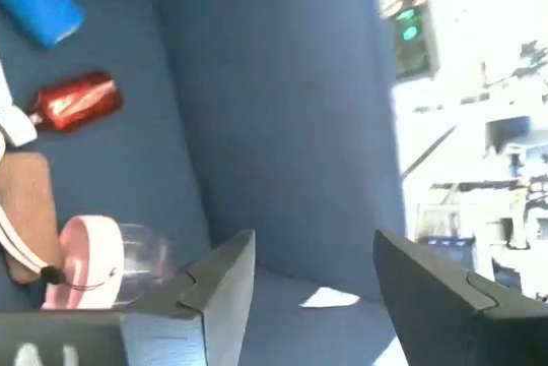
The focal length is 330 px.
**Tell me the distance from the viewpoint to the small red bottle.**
306 mm

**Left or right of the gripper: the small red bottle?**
Left

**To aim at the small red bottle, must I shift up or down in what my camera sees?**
Up

